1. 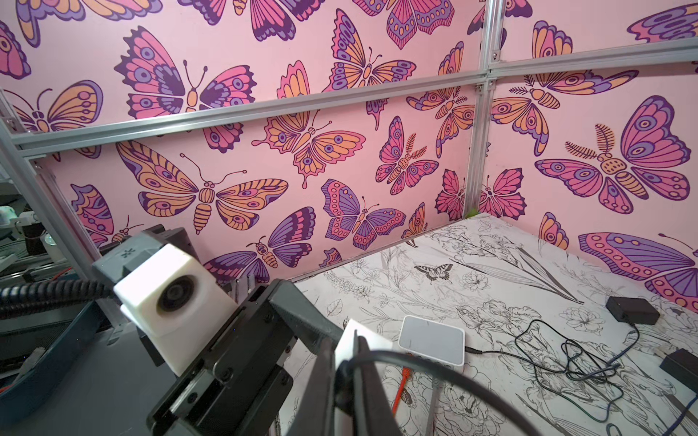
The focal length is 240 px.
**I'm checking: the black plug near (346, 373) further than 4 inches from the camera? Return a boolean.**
False

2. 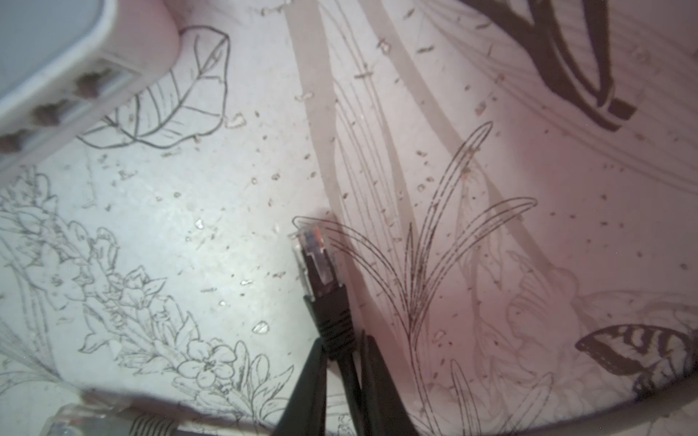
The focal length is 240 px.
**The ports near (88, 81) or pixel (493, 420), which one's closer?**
The ports near (88, 81)

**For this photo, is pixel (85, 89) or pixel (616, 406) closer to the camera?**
Pixel (85, 89)

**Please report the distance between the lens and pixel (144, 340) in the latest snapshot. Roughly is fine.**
About 4 inches

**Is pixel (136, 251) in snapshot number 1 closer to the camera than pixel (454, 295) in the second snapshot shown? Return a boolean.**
False

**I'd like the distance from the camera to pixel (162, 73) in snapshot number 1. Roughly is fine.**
About 18 inches

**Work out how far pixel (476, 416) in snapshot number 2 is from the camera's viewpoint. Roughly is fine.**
About 4 inches

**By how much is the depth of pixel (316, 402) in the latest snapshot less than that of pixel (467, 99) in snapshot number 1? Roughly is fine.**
25 inches

